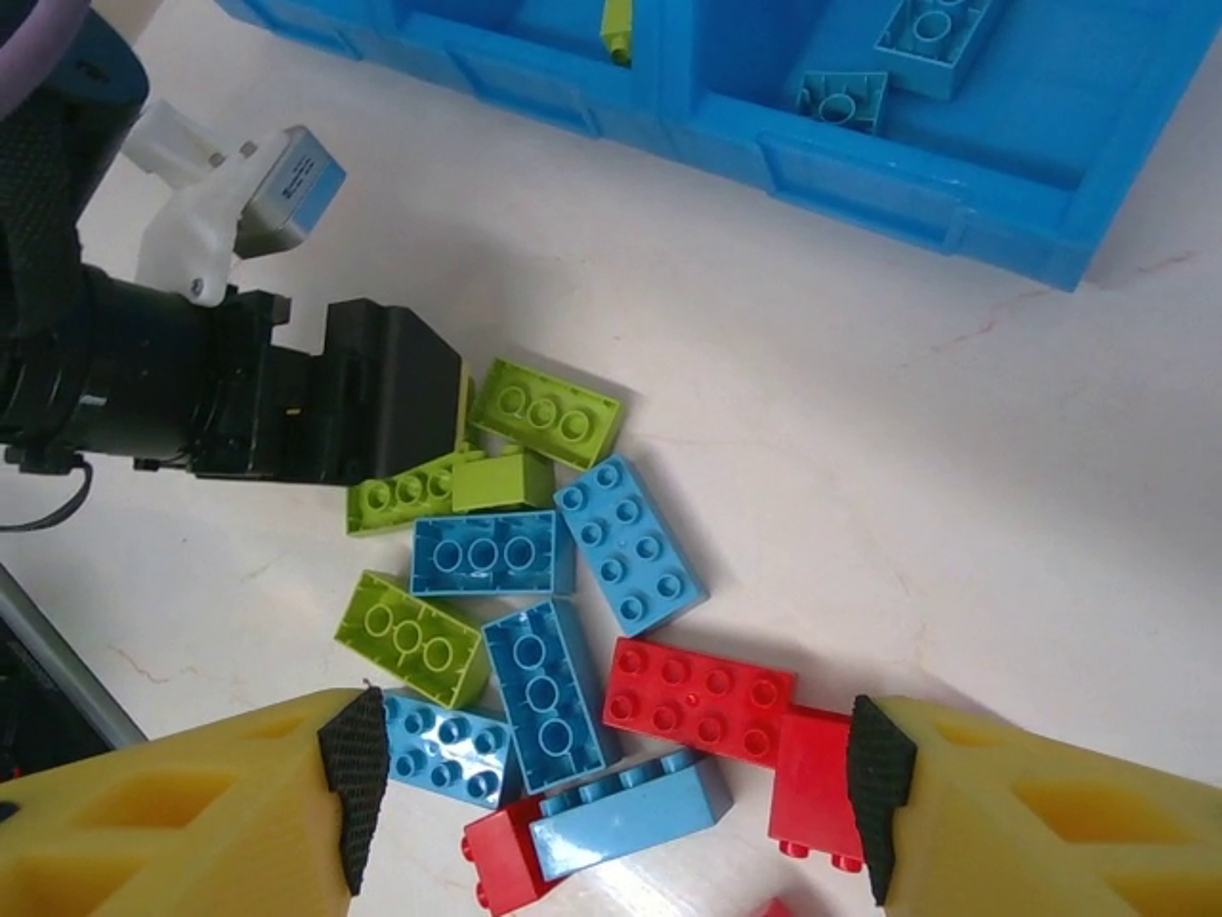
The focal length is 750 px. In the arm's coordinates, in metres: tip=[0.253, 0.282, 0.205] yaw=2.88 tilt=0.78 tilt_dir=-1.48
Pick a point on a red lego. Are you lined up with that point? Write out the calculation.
Red lego: pixel (715, 705)
Spot straight below the gripper: (779, 681)
Error right in the image ≈ -0.022 m
Error up in the image ≈ -0.009 m
Image right, in the arm's axes = (cos(yaw), sin(yaw)) = (cos(2.88), sin(2.88)) = (-0.966, 0.259)
Image up, in the arm's axes = (-sin(yaw), cos(yaw)) = (-0.259, -0.966)
Move = error right * image right + error up * image up = -0.022 * (-0.966, 0.259) + (-0.009) * (-0.259, -0.966) = (0.024, 0.003) m
Goal = tip + move = (0.253, 0.282) + (0.024, 0.003) = (0.277, 0.285) m
Length of the move = sqrt(0.024^2 + 0.003^2) = 0.024 m
Lined up (within 0.02 m)? 0.024 >= 0.02, so no
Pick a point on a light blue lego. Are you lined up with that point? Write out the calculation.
Light blue lego: pixel (673, 797)
Spot straight below the gripper: (779, 681)
Error right in the image ≈ -0.035 m
Error up in the image ≈ -0.037 m
Image right, in the arm's axes = (cos(yaw), sin(yaw)) = (cos(2.88), sin(2.88)) = (-0.966, 0.259)
Image up, in the arm's axes = (-sin(yaw), cos(yaw)) = (-0.259, -0.966)
Move = error right * image right + error up * image up = -0.035 * (-0.966, 0.259) + (-0.037) * (-0.259, -0.966) = (0.043, 0.027) m
Goal = tip + move = (0.253, 0.282) + (0.043, 0.027) = (0.296, 0.309) m
Length of the move = sqrt(0.043^2 + 0.027^2) = 0.051 m
Lined up (within 0.02 m)? 0.051 >= 0.02, so no
